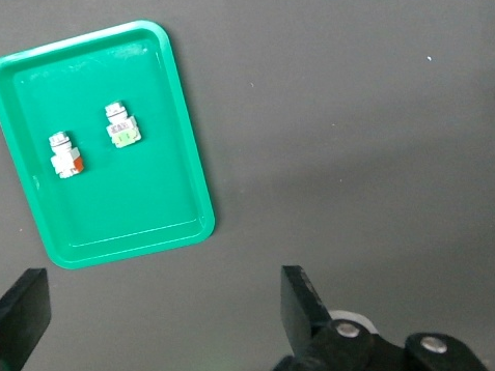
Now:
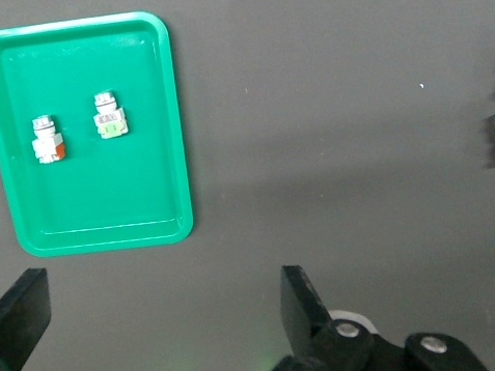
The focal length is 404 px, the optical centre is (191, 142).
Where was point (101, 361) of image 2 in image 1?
[141, 366]
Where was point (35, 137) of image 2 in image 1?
[53, 153]
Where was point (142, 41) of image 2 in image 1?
[145, 49]
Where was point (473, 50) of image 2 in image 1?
[478, 15]
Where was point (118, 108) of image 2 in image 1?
[129, 116]
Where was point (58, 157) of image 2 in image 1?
[77, 170]
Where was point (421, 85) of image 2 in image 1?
[429, 58]
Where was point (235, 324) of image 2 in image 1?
[269, 318]
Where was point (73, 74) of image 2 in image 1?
[82, 88]
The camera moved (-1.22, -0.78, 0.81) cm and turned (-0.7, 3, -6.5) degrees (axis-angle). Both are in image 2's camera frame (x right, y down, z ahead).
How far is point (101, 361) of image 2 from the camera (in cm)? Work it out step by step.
Match in image 1: (141, 366)
Lens distortion: small
Without the rotation = (141, 366) rotated by (0.7, -3, 6.5) degrees = (95, 353)
Shift in y = 353 − 361 = -8 px, too small to triangulate
Depth by eye ≈ 67.8 cm
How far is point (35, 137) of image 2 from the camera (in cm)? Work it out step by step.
Match in image 1: (53, 153)
Lens distortion: small
Without the rotation = (53, 153) rotated by (0.7, -3, 6.5) degrees = (29, 131)
Shift in x = 29 − 35 = -6 px, too small to triangulate
Depth by eye ≈ 58.7 cm
